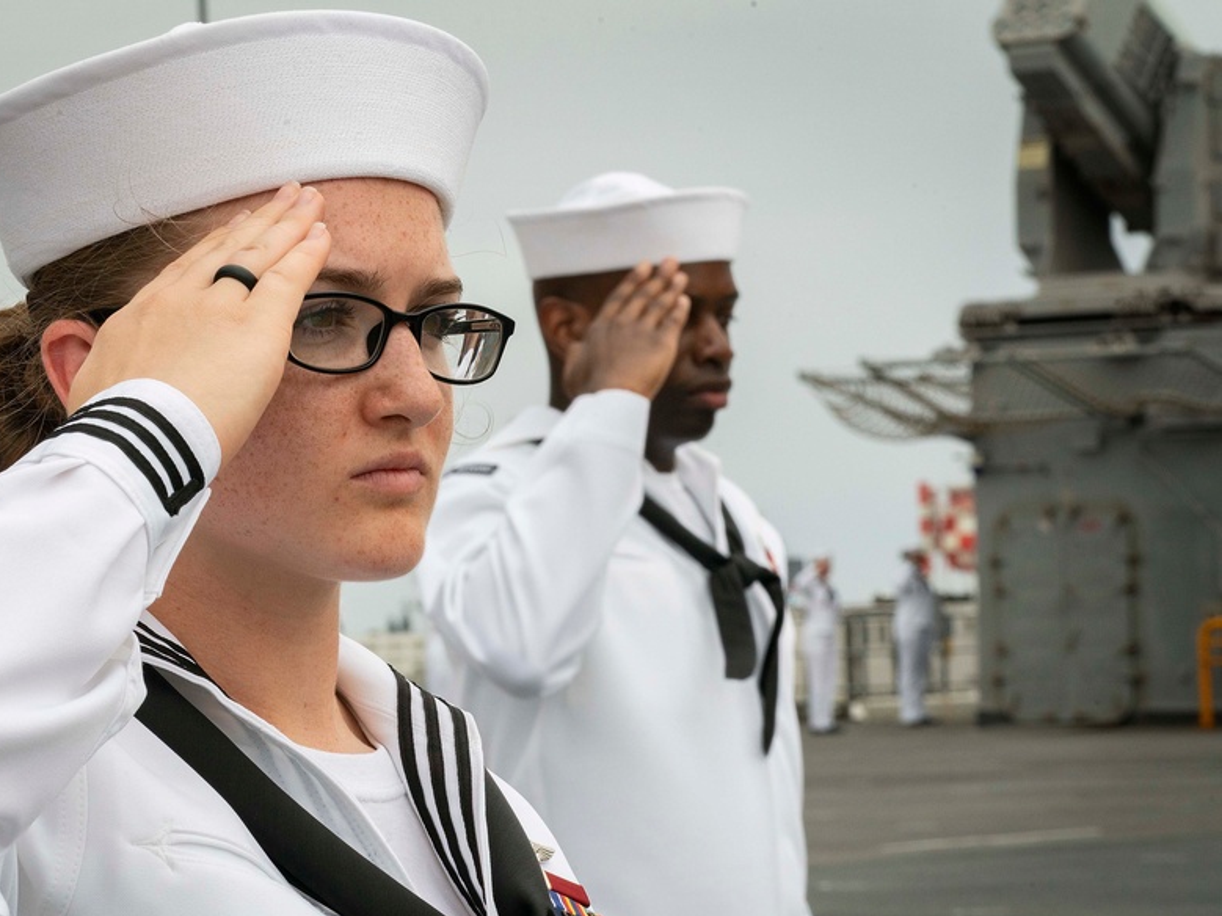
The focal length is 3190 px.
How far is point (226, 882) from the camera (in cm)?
142.2
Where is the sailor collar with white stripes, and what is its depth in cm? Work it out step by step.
Position in the image: (389, 726)
Edges: (138, 626), (483, 824)
Size in the image = √((483 - 138)² + (824 - 626)²) = 398 px
Physical size ≈ 19.8 cm
Depth = focal length × physical size / size in the image = 3190 × 19.8 / 398 = 158.7 cm
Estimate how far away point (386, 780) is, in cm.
159.7
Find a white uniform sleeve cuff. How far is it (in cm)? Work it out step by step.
Position in the image: (143, 443)
Edges: (69, 418), (218, 469)
Size in the image = √((218 - 69)² + (469 - 418)²) = 157 px
Physical size ≈ 6.7 cm
Depth = focal length × physical size / size in the image = 3190 × 6.7 / 157 = 136.1 cm
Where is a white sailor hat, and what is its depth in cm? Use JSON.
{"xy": [220, 124], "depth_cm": 154.6}
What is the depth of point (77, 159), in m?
1.573
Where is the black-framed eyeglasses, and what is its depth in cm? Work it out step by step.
Position in the image: (370, 327)
Edges: (85, 314), (505, 342)
Size in the image = √((505 - 85)² + (342 - 314)²) = 421 px
Physical size ≈ 20.3 cm
Depth = focal length × physical size / size in the image = 3190 × 20.3 / 421 = 153.8 cm
